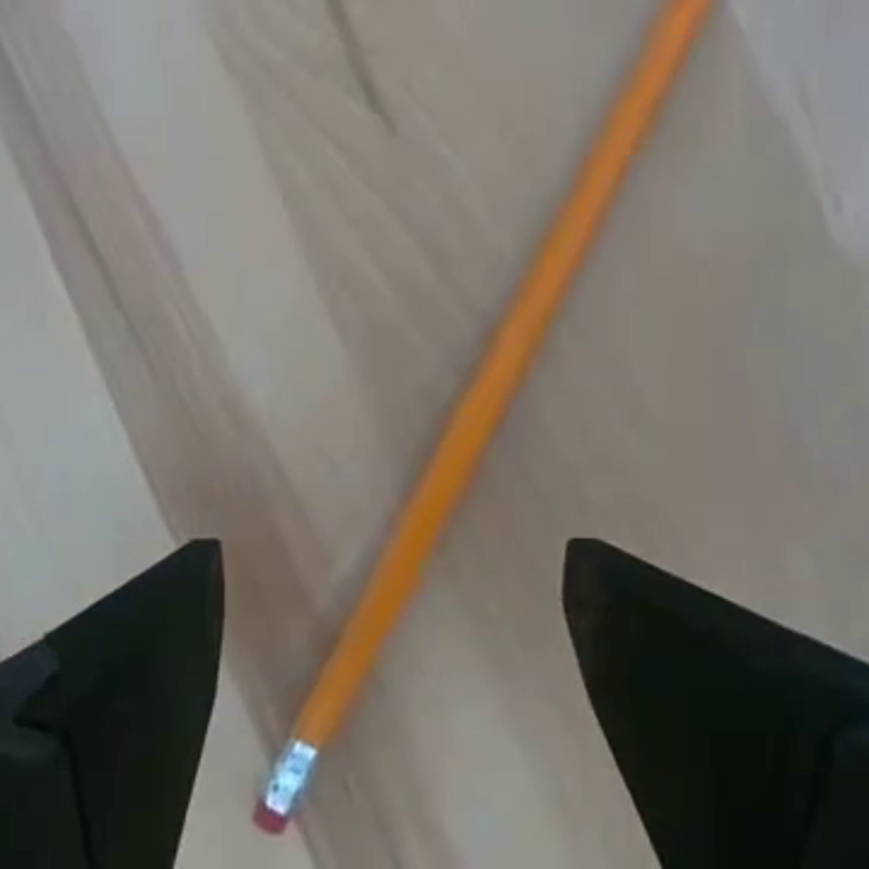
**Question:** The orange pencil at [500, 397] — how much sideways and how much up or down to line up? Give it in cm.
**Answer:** Right 2.2cm / up 1.3cm.

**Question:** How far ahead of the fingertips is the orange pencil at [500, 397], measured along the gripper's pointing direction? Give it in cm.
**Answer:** Approximately 4.3cm.

